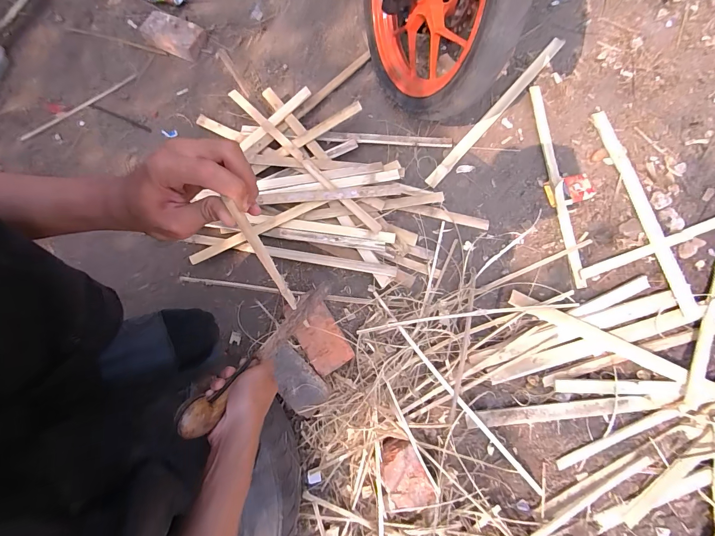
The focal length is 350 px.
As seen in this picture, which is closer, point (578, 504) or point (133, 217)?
point (133, 217)

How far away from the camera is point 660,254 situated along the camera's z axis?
0.805 m

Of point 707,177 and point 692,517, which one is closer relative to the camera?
point 692,517

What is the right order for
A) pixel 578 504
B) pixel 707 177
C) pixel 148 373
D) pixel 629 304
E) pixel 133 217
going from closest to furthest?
pixel 133 217 → pixel 148 373 → pixel 578 504 → pixel 629 304 → pixel 707 177

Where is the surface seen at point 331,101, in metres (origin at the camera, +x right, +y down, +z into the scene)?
(-0.067, -0.431, 0.899)

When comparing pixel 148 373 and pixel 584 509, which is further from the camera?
pixel 584 509

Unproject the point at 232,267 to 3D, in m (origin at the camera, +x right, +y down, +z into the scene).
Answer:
(-0.293, -0.001, 0.811)

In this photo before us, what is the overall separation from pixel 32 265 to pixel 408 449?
64.5 cm

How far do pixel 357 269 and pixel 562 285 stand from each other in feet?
1.541

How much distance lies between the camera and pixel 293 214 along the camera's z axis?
0.796 metres

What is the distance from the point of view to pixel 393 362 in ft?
2.414

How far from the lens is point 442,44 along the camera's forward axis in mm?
928

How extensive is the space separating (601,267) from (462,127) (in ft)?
1.554

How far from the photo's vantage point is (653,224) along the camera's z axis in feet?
2.704

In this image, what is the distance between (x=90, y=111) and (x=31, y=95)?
0.503 feet

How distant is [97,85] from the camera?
3.065 ft

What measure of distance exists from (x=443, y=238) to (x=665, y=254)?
51.0cm

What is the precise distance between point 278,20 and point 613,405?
126.2 centimetres

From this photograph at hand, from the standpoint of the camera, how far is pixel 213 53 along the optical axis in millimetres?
935

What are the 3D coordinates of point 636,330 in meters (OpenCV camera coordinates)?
(0.616, 0.137, 0.766)

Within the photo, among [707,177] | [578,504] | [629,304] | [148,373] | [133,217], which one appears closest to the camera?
[133,217]

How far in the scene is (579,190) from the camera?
0.841 m

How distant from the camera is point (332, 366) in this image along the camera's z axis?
2.400 feet
